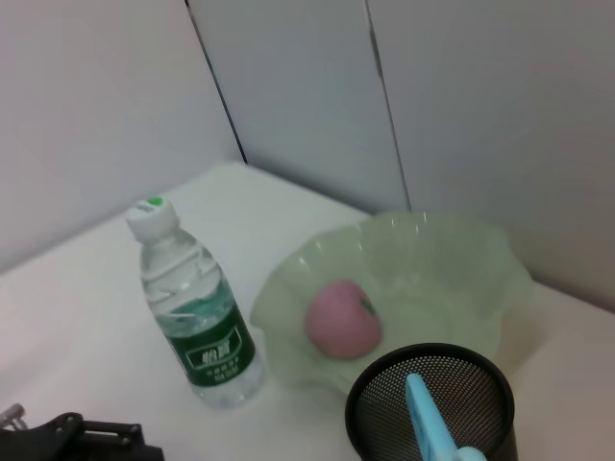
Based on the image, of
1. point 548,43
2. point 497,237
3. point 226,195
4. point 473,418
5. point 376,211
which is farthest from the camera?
point 226,195

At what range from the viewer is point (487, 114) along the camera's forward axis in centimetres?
46.4

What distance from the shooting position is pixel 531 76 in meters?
0.411

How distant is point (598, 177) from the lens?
410mm

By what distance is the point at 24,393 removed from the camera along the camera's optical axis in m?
0.557

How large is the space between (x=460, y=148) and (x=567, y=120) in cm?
11.5

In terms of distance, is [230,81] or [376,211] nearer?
[376,211]

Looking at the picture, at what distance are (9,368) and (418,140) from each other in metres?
0.470

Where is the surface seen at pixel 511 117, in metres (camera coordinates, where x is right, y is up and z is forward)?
(0.150, 0.087, 0.445)

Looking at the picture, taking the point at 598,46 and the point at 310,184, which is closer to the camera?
the point at 598,46

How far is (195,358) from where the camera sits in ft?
1.435

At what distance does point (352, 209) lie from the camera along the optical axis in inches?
27.25

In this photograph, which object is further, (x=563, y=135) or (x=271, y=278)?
(x=271, y=278)

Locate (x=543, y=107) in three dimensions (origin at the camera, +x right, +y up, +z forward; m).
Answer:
(0.163, 0.089, 0.416)

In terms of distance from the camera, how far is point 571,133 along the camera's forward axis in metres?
0.409

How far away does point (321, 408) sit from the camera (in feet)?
1.456

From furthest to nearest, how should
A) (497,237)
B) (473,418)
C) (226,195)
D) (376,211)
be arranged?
(226,195) > (376,211) > (497,237) > (473,418)

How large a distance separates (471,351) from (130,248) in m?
0.559

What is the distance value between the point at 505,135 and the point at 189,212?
1.575 feet

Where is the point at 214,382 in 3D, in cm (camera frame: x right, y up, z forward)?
(-7.7, -11.7, 45.1)

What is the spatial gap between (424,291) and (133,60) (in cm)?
53.6

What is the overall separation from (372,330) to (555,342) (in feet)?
0.450

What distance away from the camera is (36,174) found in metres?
0.792
